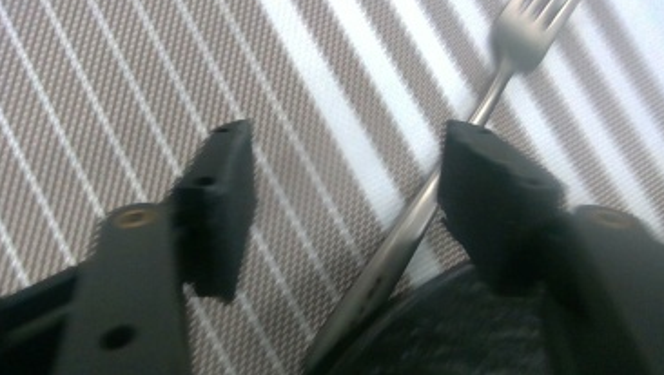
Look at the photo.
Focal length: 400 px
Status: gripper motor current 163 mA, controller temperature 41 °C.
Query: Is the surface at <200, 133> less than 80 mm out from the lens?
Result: nope
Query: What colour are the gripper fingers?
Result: The gripper fingers are black.
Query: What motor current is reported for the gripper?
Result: The reported gripper motor current is 163 mA.
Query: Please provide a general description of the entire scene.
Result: A metal fork lies diagonally on a striped, woven-textured surface in grey-brown and white. Two dark gripper fingers extend into the view from the lower left and lower right. A dark object with a curved edge is visible at the bottom of the image.
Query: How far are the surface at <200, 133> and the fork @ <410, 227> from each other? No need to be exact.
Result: 75 mm
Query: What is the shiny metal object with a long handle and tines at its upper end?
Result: A fork.
